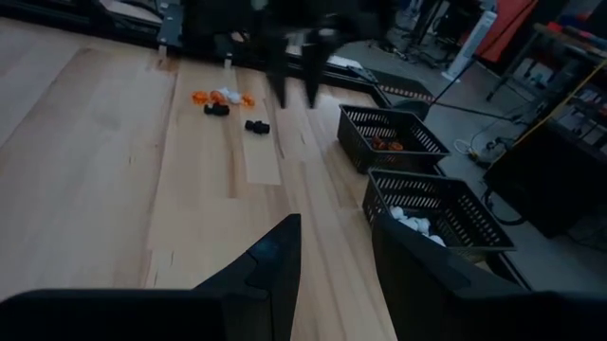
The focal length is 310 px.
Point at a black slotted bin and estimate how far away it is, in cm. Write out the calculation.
Position in the image: (365, 122)
Edges: (338, 137), (444, 146)
Size in pixels = √((444 − 338)² + (146 − 137)²) = 106 px
True size ≈ 16.6 cm
Depth = focal length × true size / size in pixels = 310 × 16.6 / 106 = 48.5 cm
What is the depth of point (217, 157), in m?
0.371
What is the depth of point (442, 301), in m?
0.060
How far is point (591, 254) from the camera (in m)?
2.046
